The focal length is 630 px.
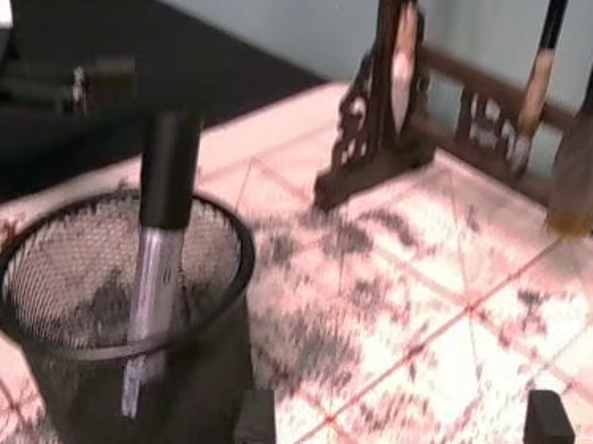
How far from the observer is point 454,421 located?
0.901 feet

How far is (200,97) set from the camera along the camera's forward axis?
525 millimetres

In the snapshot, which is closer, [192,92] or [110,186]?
[110,186]

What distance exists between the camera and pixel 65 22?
2.176ft

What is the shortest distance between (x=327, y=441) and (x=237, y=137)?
10.36 inches

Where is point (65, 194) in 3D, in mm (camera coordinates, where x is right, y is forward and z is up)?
(-146, 419, 18)

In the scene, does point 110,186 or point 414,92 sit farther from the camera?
point 110,186

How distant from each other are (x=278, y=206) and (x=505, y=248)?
144 millimetres

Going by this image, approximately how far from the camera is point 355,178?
399 millimetres

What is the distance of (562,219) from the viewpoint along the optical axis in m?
0.281

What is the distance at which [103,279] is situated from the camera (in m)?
0.267

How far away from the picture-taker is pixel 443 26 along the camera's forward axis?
0.449 m

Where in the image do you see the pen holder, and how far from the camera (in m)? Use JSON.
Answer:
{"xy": [130, 357], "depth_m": 0.191}

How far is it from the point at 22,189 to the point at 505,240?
308mm

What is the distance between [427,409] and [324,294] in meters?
0.088

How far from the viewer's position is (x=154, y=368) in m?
0.202

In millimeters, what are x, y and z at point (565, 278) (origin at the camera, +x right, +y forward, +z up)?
(155, 344, -33)

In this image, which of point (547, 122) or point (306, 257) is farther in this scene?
point (306, 257)
